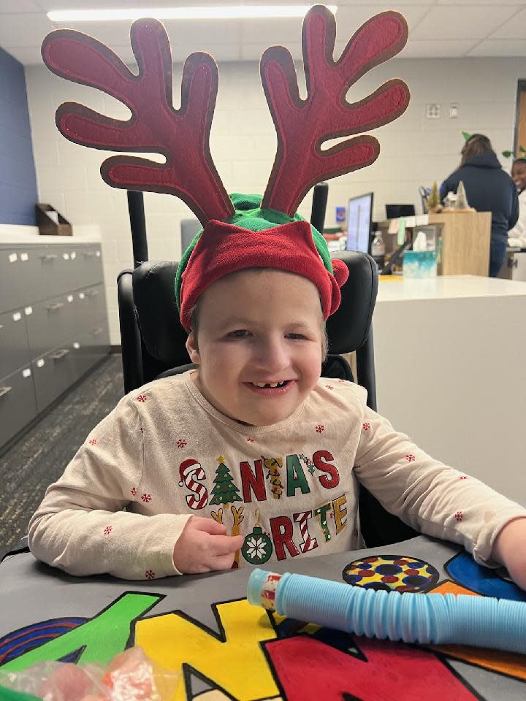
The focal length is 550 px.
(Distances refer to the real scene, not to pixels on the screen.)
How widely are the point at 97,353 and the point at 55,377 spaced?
1154 mm

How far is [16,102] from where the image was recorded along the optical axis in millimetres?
4652

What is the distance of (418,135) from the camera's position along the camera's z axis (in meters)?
5.14

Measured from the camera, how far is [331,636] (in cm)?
48

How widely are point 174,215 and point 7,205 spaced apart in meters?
1.39

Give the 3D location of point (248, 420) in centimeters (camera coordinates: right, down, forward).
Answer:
(-2, 9, 74)

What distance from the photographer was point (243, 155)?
506cm

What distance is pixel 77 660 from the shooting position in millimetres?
453

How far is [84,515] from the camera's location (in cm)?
67

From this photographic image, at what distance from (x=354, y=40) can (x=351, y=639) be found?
65cm

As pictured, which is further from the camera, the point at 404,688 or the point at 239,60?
the point at 239,60

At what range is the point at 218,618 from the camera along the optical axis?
1.69 feet

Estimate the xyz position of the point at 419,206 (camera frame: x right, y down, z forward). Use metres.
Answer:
(1.49, -1.38, 5.27)

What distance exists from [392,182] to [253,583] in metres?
5.16

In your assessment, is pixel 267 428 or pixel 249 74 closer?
pixel 267 428

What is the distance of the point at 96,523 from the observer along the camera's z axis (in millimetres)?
654

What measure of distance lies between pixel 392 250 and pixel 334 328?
301cm

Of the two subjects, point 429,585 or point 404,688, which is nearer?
point 404,688

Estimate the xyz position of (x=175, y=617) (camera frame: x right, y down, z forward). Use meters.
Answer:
(-0.08, 0.25, 0.52)

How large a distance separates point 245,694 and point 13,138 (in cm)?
506

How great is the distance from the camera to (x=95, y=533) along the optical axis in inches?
25.0

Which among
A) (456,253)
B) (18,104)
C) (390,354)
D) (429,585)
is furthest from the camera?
(18,104)

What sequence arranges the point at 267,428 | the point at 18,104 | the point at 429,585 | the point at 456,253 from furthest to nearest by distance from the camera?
1. the point at 18,104
2. the point at 456,253
3. the point at 267,428
4. the point at 429,585
